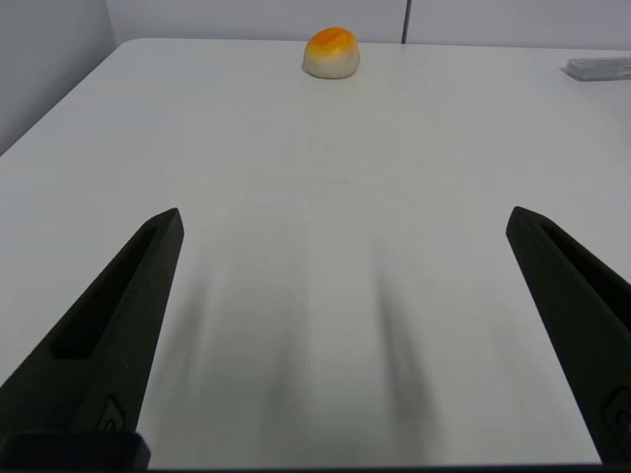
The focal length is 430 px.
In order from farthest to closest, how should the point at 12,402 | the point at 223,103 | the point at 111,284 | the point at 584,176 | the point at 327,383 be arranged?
the point at 223,103
the point at 584,176
the point at 327,383
the point at 111,284
the point at 12,402

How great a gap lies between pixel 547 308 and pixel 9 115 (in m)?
0.441

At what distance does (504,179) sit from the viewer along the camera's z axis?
33.5 centimetres

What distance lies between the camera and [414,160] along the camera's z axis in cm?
35.3

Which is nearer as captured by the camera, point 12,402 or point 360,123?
point 12,402

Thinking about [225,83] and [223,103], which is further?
[225,83]

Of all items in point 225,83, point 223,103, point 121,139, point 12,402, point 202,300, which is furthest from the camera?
point 225,83

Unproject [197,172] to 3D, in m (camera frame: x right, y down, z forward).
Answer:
(-0.091, -0.049, 0.334)

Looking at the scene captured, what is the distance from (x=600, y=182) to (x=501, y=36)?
1.107 ft

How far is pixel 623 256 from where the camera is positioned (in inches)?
10.69

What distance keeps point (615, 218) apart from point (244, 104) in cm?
33.0

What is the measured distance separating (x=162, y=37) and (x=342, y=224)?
0.465m

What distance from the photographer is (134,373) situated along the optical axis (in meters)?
0.086

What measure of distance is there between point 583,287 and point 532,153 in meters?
0.316

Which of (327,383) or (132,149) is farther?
(132,149)

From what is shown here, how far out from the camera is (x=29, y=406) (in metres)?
0.065

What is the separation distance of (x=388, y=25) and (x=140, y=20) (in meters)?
0.335

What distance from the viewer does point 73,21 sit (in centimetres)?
48.9

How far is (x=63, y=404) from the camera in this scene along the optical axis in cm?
6.6

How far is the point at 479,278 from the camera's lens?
255 millimetres

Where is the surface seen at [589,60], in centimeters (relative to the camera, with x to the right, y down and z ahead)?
(32.5, -20.9, 50.6)

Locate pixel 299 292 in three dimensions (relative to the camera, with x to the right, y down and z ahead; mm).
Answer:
(-9, 32, 243)

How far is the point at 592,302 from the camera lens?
87 mm
